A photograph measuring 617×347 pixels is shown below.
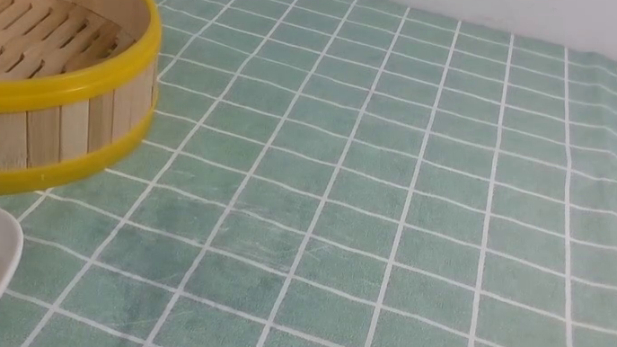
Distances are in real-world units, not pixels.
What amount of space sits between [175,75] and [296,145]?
114 mm

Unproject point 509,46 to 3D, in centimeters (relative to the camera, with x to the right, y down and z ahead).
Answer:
(17.7, -11.2, 75.4)

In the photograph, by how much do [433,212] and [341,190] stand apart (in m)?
0.057

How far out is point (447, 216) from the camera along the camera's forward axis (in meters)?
0.505

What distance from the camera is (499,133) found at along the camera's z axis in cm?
60.8

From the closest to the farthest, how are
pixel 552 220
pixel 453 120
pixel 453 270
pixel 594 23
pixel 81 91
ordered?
pixel 81 91 < pixel 453 270 < pixel 552 220 < pixel 453 120 < pixel 594 23

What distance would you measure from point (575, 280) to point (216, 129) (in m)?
0.236

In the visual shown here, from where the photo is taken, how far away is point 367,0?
0.788 meters

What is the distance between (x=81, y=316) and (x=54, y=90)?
0.120 metres

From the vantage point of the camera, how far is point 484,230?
0.502m

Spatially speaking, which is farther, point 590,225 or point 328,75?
point 328,75

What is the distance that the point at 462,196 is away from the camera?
1.733ft

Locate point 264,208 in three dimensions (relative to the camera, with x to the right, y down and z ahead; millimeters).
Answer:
(-26, 20, 474)

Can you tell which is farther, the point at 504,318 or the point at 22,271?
the point at 504,318

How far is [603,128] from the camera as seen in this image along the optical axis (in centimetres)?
64.8

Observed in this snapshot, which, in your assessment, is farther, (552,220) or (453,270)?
(552,220)

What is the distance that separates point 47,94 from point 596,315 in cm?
31.4

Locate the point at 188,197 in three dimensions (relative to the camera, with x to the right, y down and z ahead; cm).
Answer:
(-7.0, 1.4, 46.7)

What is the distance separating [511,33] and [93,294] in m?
0.523

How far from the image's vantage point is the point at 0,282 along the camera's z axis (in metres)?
0.346

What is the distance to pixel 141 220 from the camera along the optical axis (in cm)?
44.1

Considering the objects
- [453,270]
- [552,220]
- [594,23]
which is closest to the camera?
[453,270]

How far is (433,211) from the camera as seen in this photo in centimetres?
50.6
